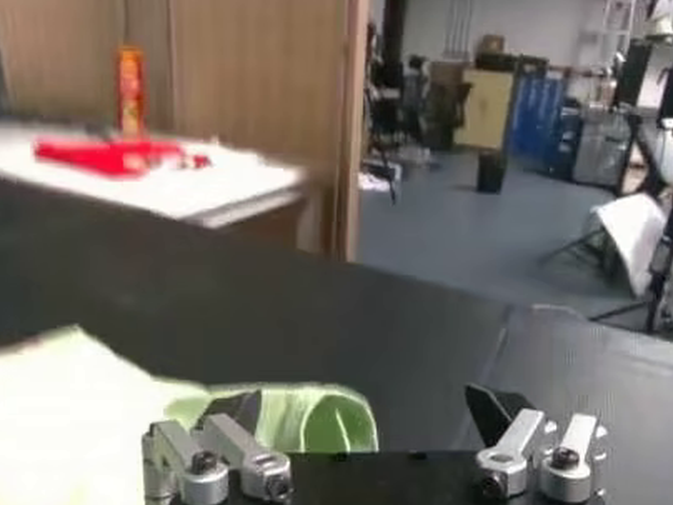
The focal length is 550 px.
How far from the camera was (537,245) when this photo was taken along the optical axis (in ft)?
11.96

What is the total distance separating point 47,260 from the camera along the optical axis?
618 millimetres

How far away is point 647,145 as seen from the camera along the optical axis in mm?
3341

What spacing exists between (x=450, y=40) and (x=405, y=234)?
436.9 cm

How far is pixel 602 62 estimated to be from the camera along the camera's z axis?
6.79 meters

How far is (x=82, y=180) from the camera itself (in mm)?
979

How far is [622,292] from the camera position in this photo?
2.88 metres

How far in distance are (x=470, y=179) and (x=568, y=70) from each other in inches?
94.12

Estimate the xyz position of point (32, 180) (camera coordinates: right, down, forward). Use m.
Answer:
(-0.540, -0.126, 0.975)

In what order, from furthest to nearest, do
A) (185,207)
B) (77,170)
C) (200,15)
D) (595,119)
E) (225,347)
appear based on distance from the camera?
(595,119)
(200,15)
(77,170)
(185,207)
(225,347)

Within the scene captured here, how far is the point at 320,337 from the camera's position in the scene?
479 mm

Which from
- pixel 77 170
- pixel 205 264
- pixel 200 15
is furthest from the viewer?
pixel 200 15

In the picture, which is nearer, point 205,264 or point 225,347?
point 225,347

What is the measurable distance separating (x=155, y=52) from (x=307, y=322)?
131.6cm

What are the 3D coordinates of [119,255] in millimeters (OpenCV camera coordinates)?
(-254, 4, 641)

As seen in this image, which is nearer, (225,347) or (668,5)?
(225,347)

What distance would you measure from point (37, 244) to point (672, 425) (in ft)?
2.23

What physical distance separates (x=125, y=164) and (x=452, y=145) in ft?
21.80

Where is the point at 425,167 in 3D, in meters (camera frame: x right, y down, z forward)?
(1.007, -0.954, 6.232)

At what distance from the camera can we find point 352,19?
3.301ft

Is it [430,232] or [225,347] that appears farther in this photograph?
[430,232]

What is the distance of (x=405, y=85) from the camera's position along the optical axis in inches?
260.51

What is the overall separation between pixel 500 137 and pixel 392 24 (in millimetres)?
2036
